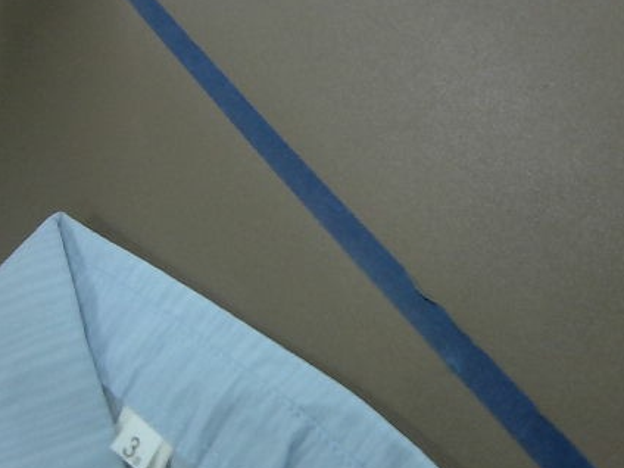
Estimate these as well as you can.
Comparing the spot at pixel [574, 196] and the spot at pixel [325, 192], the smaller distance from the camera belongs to the spot at pixel [574, 196].
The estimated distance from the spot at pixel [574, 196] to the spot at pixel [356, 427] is 3.6 inches.
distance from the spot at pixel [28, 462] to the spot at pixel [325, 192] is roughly 5.0 inches
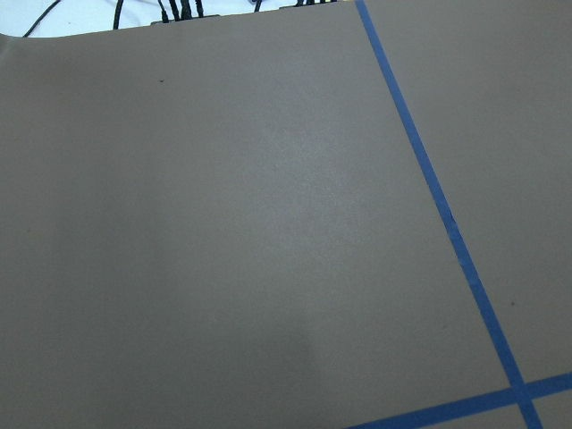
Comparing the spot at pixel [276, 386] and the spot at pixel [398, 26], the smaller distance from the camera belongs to the spot at pixel [276, 386].
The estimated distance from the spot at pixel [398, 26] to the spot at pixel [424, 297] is 11.4 inches.
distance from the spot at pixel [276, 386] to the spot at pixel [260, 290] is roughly 2.6 inches
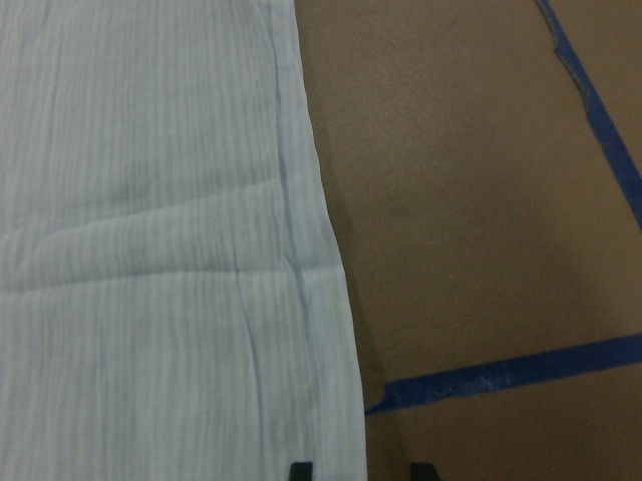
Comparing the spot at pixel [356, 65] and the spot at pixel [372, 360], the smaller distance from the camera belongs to the spot at pixel [372, 360].
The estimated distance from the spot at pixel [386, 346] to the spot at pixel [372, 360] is 0.3 inches.
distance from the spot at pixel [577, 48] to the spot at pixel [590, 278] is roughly 4.6 inches
